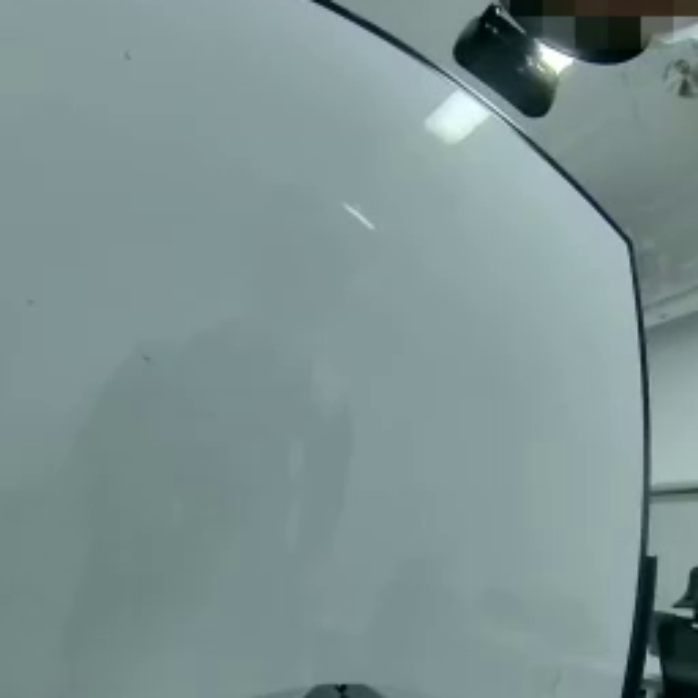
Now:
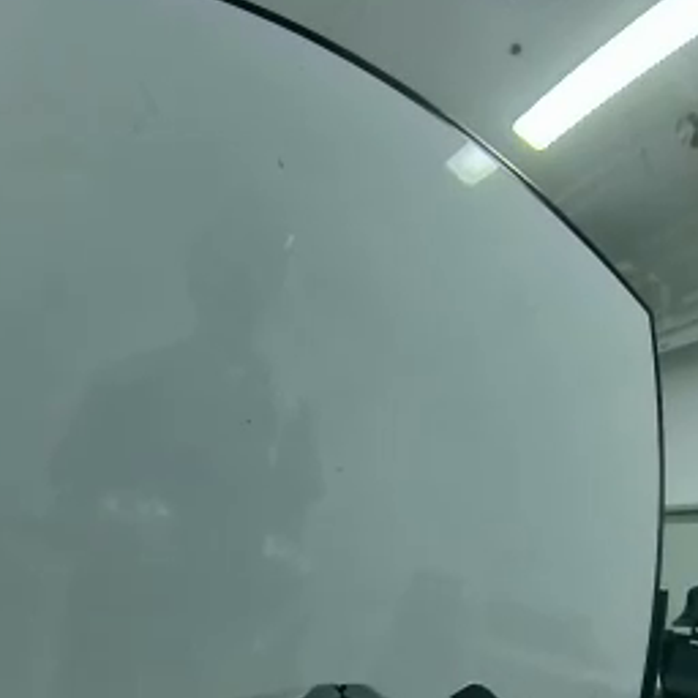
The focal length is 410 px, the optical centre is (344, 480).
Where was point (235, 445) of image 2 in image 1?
[2, 355]
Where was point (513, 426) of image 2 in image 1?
[418, 343]
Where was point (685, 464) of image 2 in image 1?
[682, 440]
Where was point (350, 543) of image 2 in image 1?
[148, 476]
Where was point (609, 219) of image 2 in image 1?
[604, 180]
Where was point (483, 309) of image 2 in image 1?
[377, 206]
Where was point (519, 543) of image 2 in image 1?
[426, 492]
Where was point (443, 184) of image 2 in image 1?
[334, 80]
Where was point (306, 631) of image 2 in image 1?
[84, 585]
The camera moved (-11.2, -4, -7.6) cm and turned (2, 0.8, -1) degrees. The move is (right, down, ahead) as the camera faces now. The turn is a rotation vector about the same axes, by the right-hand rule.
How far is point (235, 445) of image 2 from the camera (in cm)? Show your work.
In image 1: (2, 355)
Lens distortion: too large to triangulate
Depth by eye: about 24.8 cm
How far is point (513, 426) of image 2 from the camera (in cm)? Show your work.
In image 1: (418, 343)
Lens distortion: too large to triangulate
Depth by eye: about 38.3 cm
